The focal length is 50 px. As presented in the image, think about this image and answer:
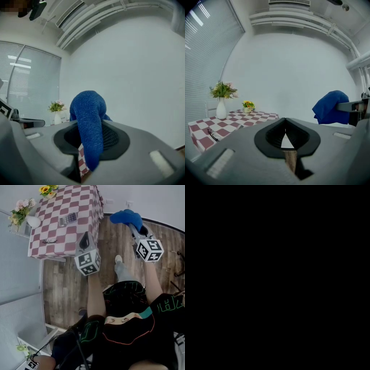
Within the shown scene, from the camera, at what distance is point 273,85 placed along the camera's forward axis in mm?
864

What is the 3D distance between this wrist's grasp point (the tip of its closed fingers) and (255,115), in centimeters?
66.1

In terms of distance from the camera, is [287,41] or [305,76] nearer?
[305,76]

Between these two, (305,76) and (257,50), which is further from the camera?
(257,50)

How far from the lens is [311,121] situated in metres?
0.752

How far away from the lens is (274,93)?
853mm

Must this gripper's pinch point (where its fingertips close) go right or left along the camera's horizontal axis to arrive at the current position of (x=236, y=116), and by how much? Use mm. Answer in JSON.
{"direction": "left", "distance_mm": 486}

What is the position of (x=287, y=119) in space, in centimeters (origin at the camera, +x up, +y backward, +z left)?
(-5.3, -9.9, -1.9)

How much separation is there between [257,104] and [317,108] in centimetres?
84.4

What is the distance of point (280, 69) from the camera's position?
87.9 centimetres

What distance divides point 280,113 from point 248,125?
20.02 inches

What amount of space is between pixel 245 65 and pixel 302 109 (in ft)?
4.386

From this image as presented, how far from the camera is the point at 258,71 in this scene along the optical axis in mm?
912

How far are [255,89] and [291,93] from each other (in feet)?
1.901

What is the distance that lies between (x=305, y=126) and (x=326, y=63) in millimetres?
1429

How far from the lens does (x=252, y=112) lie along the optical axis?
0.738 metres

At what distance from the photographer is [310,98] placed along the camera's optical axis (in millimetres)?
789

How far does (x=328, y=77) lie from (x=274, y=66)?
41.27 inches

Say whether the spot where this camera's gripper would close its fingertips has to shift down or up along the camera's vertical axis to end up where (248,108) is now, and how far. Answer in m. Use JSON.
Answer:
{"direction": "down", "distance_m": 0.162}

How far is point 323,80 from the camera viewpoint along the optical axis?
0.792 metres

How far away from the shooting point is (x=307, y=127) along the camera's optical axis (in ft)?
0.211

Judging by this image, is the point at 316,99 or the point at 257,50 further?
the point at 257,50

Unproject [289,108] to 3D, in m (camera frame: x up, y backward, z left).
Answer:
(-0.251, -0.809, -0.184)

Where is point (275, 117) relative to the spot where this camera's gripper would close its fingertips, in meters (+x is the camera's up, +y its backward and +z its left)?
(-0.267, -0.545, 0.057)

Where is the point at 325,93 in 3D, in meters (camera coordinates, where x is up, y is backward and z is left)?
(-0.017, -0.769, -0.853)
